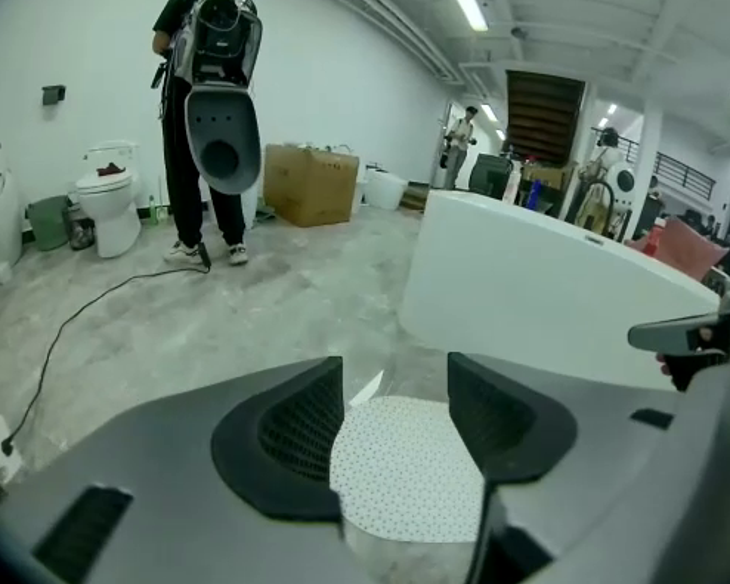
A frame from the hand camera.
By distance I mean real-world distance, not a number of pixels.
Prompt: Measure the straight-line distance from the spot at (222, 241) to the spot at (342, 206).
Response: approx. 1068 mm

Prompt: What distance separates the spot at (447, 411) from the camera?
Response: approx. 610 mm

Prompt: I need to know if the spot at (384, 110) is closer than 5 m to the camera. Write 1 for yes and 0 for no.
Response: 1

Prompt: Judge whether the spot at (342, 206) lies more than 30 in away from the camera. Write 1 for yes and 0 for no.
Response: 1

